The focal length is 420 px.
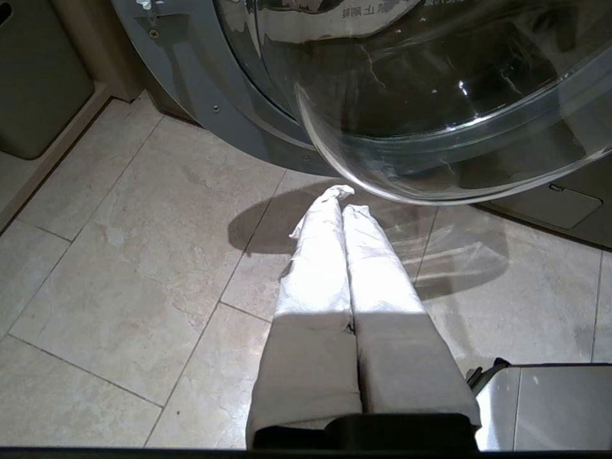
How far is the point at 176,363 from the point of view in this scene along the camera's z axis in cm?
76.0

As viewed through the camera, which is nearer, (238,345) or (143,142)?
(238,345)

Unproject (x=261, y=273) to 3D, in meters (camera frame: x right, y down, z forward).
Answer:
(-0.090, 0.089, 0.835)

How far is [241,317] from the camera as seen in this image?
31.28 inches

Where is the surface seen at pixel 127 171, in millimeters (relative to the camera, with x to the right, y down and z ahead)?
(-423, -138, 973)

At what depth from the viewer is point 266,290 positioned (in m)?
0.817

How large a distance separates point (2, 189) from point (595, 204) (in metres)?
1.225

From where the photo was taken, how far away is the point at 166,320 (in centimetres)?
80.7

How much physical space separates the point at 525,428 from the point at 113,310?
2.441 ft

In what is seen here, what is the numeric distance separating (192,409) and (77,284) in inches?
14.57

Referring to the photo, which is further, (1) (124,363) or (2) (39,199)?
(2) (39,199)

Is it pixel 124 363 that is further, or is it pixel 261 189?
pixel 261 189

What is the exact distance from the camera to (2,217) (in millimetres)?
902

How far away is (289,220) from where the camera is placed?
2.923 feet

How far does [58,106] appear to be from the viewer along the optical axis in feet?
3.130

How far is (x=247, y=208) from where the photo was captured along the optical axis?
2.988ft

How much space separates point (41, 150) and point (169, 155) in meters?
0.295

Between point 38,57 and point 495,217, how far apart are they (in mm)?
1029

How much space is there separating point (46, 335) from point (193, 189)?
1.381 ft

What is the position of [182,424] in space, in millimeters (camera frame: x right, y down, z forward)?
(-217, 342, 711)

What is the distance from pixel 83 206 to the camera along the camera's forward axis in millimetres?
929
